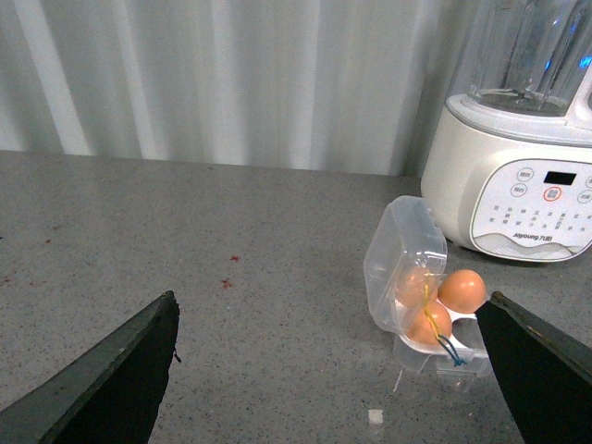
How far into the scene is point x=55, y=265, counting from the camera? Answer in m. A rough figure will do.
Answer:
0.43 m
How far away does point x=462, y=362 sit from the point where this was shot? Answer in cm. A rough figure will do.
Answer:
31 cm
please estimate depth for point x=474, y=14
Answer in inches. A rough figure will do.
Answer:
18 in
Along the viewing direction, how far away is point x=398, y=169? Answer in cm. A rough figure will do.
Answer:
71 cm
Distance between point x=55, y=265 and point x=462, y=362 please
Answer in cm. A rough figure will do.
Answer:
45 cm
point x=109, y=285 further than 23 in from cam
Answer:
no
